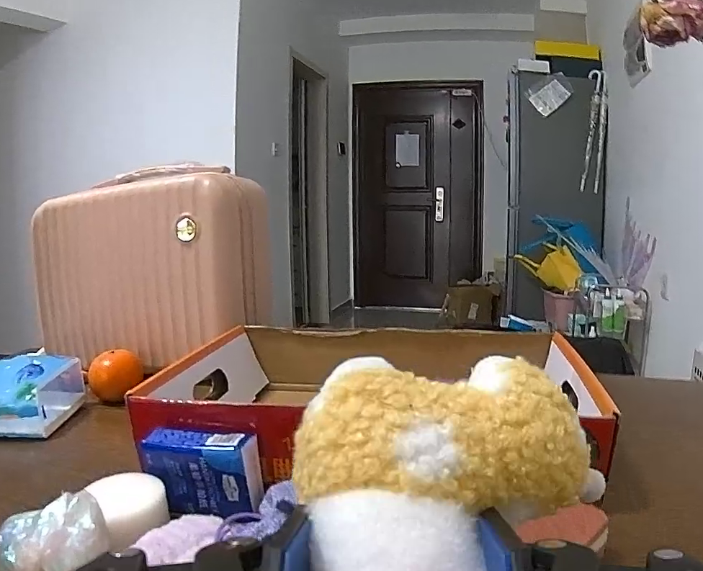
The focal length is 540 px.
- Work out how far point (374, 127) is from the camera's viewpoint. (in metres) Just the number.
= 4.83
- Tell me the distance from the camera to point (372, 475). (in metres) Just the number.
= 0.12
- Between point (136, 47) and point (629, 320), which is nearer the lens?
= point (629, 320)
- Of point (238, 395) and point (444, 537), which has the smaller depth?
= point (444, 537)
- From where this photo was taken, how far away is point (342, 155)? (in metres) Just the number.
= 4.71
- Tell me the distance between point (238, 395) and point (136, 47). (in metres) Just the number.
= 3.13
